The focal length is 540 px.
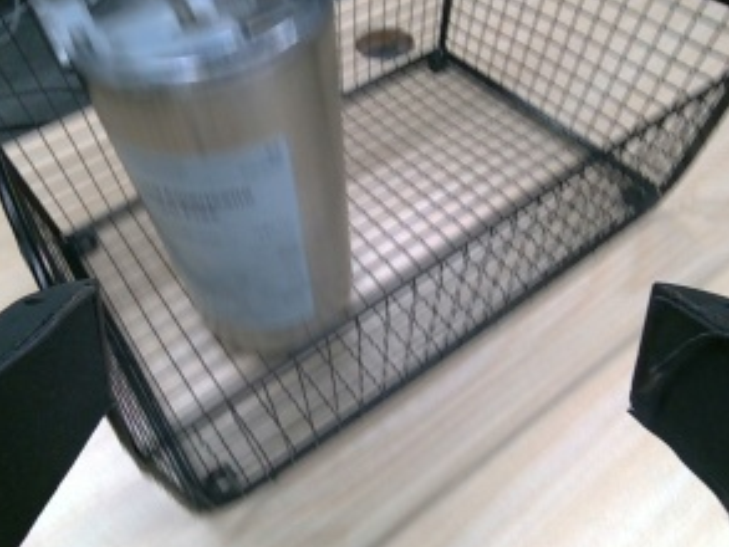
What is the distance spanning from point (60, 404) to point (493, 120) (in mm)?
372

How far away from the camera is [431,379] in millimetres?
282

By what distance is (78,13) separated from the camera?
163mm

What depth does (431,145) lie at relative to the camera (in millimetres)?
380

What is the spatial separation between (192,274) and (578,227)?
0.231m

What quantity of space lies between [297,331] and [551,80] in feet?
0.967

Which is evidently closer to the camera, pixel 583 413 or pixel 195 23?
pixel 195 23

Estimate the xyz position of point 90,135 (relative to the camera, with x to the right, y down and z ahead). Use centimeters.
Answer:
(-20.8, -10.5, 39.4)

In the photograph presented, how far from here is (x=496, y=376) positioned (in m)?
0.283

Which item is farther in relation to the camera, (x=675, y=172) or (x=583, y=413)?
(x=675, y=172)

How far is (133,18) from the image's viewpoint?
0.166 metres

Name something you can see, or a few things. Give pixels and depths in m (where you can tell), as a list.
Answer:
- steel tumbler (237, 185): 0.177 m
- black wire basket (653, 197)

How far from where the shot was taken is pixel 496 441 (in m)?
0.264

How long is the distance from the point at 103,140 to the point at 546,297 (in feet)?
1.074

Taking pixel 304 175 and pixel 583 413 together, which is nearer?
pixel 304 175

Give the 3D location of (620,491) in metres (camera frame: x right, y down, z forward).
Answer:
(0.115, 0.098, 0.253)

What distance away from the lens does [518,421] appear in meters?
0.270

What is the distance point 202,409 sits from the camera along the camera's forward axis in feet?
0.884
